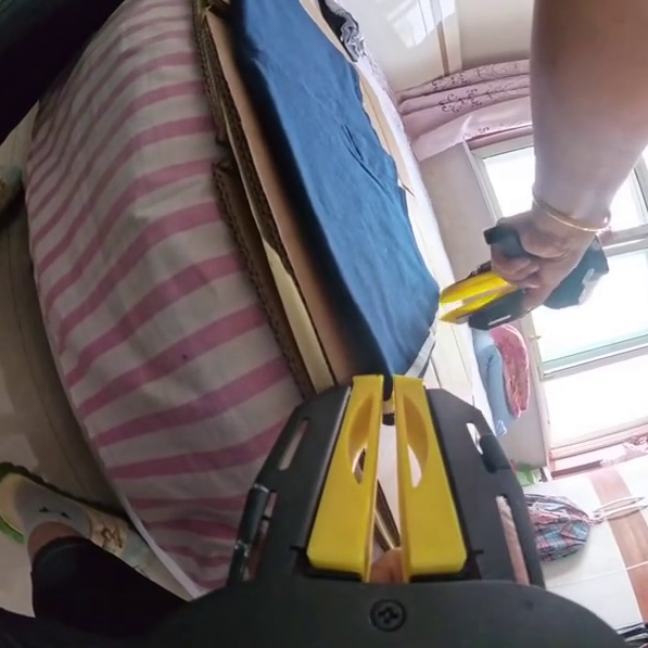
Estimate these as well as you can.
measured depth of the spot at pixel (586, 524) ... 5.0 feet
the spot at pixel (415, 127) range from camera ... 8.8 feet
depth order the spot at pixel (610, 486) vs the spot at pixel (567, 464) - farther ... The spot at pixel (567, 464)
